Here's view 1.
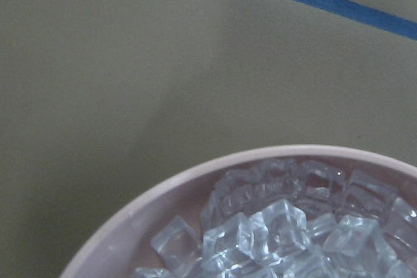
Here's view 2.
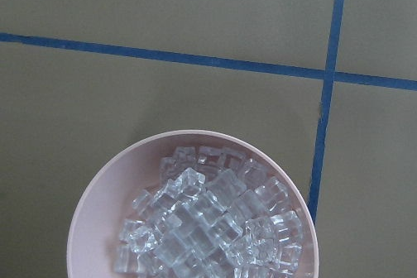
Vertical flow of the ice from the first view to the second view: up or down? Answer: up
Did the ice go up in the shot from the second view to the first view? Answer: no
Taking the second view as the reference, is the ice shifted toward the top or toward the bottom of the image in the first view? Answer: toward the bottom
